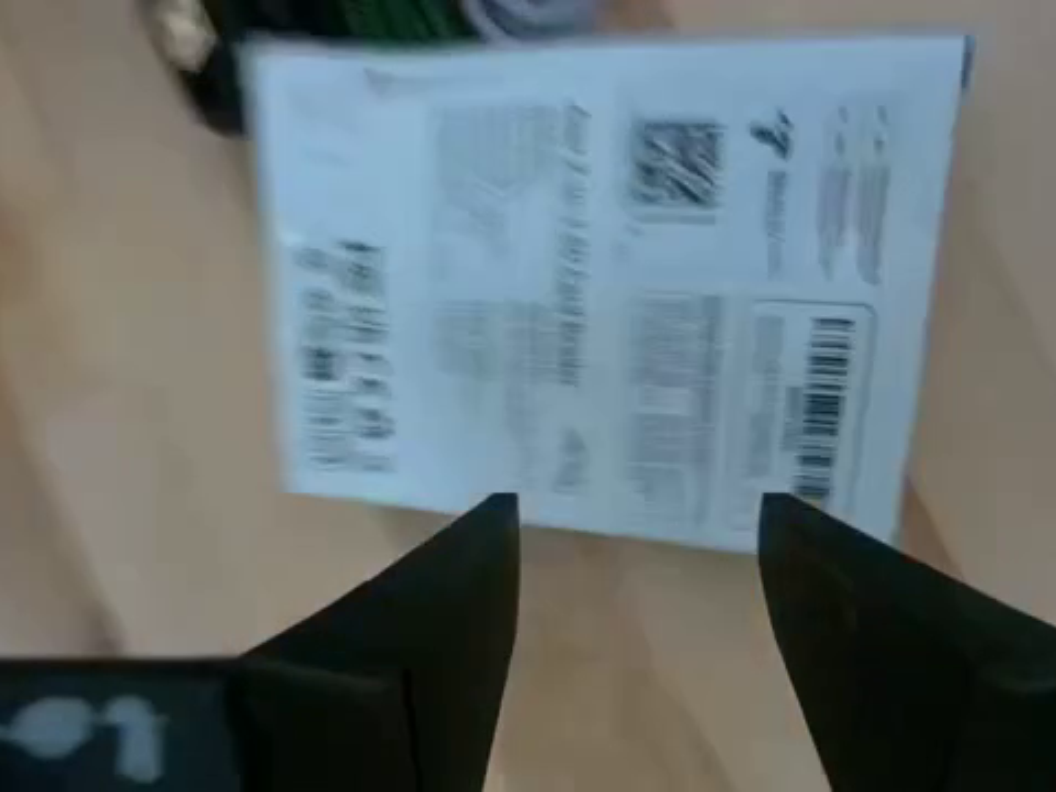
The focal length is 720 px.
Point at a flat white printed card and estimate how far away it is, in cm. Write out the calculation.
Location: (608, 298)
Opposite edges: (273, 293), (931, 293)
Size in the image = 931 - 273 = 658 px
Actual size ≈ 10.9 cm
Depth = focal length × actual size / size in the image = 720 × 10.9 / 658 = 11.9 cm
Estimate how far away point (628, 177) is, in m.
0.111
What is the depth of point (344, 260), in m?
0.120
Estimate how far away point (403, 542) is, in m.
0.160
